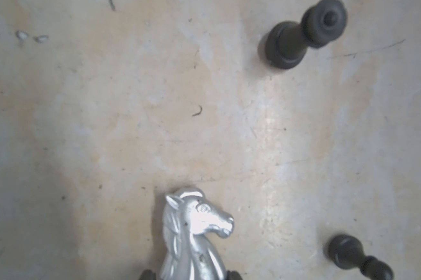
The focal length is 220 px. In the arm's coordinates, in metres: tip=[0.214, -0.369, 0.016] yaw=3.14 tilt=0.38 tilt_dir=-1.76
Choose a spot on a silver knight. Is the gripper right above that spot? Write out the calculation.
Silver knight: pixel (195, 234)
Spot straight below the gripper: (182, 273)
Error right in the picture ≈ 0.004 m
Error up in the picture ≈ 0.022 m
Picture right, in the arm's axes = (cos(yaw), sin(yaw)) = (cos(3.14), sin(3.14)) = (-1.000, 0.002)
Picture up, in the arm's axes = (-sin(yaw), cos(yaw)) = (-0.002, -1.000)
Move = error right × picture right + error up × picture up = 0.004 × (-1.000, 0.002) + 0.022 × (-0.002, -1.000) = (-0.004, -0.022) m
New position = tip + move = (0.214, -0.369) + (-0.004, -0.022) = (0.210, -0.391) m
Length of the move = √((-0.004)² + (-0.022)²) = 0.022 m
Lined up (within 0.02 m)? 0.022 ≥ 0.02, so no
